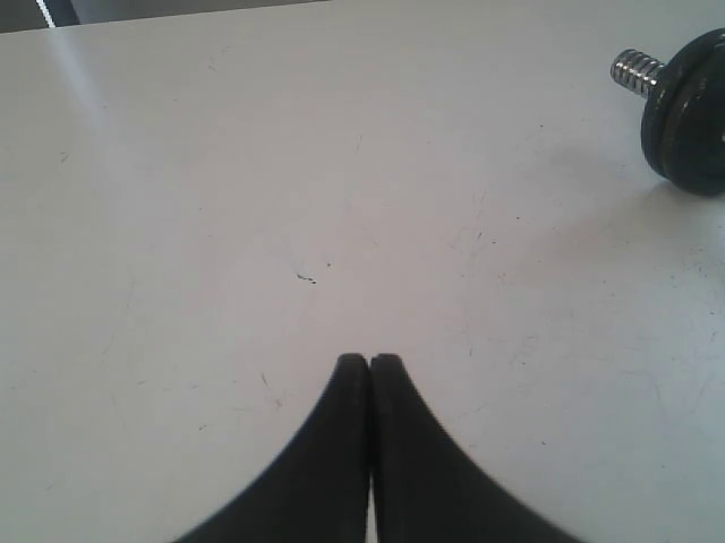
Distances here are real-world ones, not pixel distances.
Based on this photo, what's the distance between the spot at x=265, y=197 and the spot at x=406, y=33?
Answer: Approximately 0.303 m.
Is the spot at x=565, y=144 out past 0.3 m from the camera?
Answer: Yes
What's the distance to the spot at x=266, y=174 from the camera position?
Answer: Depth: 0.396 m.
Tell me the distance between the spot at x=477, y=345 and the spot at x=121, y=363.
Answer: 0.173 m or so.
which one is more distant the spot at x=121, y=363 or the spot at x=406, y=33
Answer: The spot at x=406, y=33 is deeper.
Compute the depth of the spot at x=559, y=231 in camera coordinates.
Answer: Estimated at 0.326 m.
